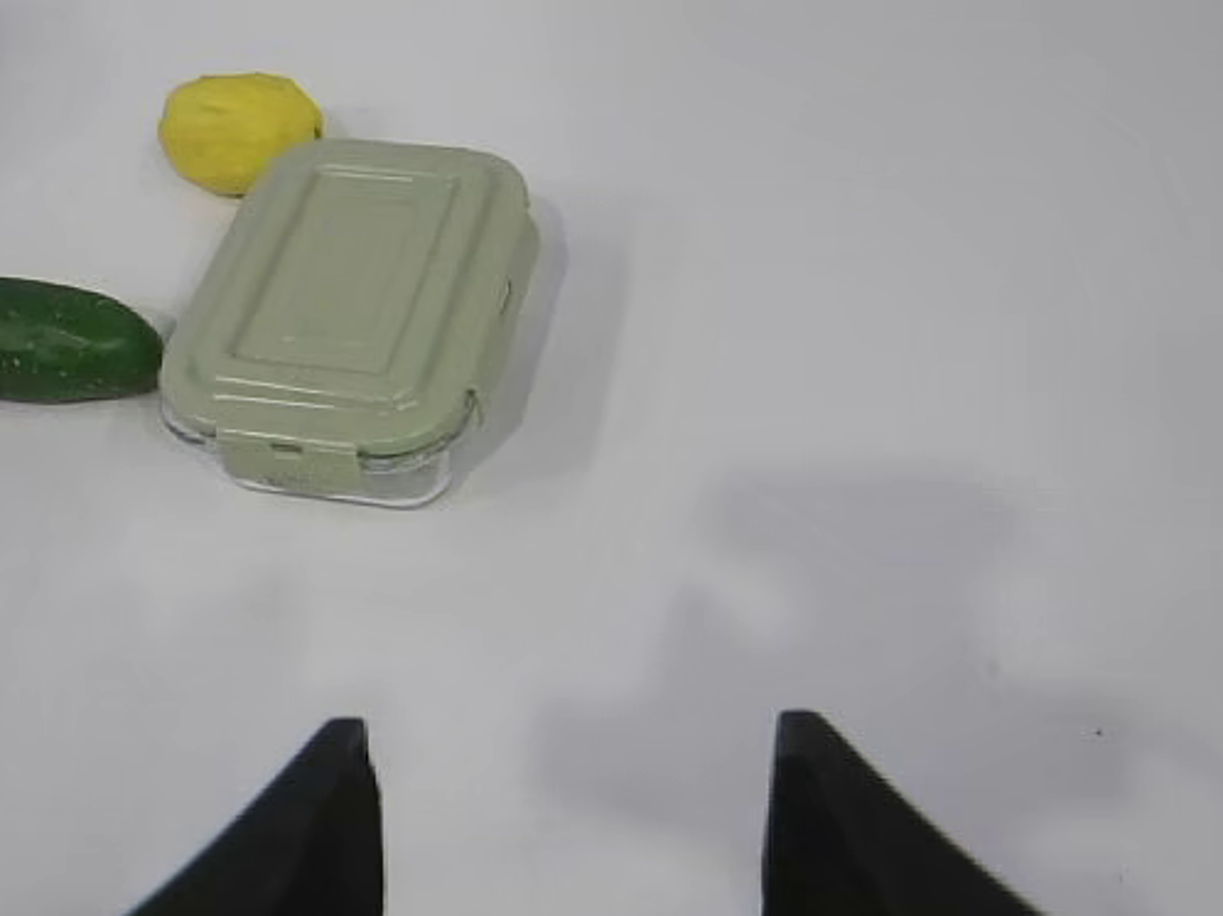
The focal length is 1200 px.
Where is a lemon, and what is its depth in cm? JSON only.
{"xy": [229, 124], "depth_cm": 49.5}
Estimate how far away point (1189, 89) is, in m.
0.54
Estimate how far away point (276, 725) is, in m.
0.38
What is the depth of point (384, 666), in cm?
39.4
